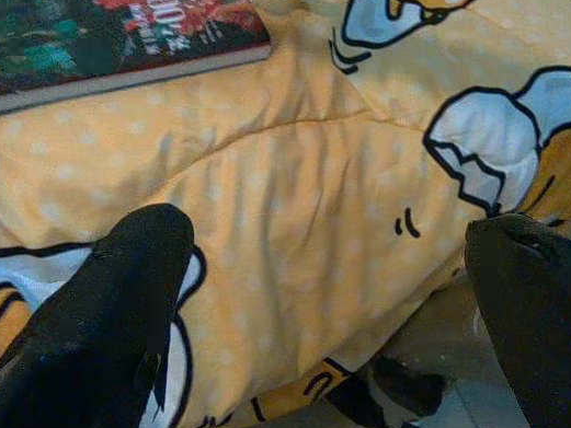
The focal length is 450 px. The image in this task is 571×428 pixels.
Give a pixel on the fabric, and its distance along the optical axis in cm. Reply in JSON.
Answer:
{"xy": [298, 218], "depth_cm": 31.7}

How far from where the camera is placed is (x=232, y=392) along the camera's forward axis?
304 millimetres

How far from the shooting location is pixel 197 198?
295 millimetres

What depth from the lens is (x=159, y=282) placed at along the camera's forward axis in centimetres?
8.3

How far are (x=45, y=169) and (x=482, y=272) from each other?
0.268 m

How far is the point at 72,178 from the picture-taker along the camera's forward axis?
278 millimetres

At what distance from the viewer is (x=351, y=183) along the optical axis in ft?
1.079

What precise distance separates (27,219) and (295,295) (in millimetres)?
182

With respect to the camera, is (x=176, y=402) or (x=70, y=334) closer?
(x=70, y=334)

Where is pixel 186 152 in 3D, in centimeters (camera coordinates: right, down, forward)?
(-6.6, -4.1, 29.7)

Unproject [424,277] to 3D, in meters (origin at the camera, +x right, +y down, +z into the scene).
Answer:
(0.117, 0.053, 0.373)

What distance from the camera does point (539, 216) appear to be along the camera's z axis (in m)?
0.426

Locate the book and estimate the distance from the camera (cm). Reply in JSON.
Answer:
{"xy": [101, 25], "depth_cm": 33.0}

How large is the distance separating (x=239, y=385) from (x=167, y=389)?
0.050 meters

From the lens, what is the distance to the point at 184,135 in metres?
0.300

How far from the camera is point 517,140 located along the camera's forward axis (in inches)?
14.34

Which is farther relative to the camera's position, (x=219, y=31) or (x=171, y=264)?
(x=219, y=31)

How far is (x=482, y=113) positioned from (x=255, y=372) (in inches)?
10.54

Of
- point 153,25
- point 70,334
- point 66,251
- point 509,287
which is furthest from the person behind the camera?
point 153,25
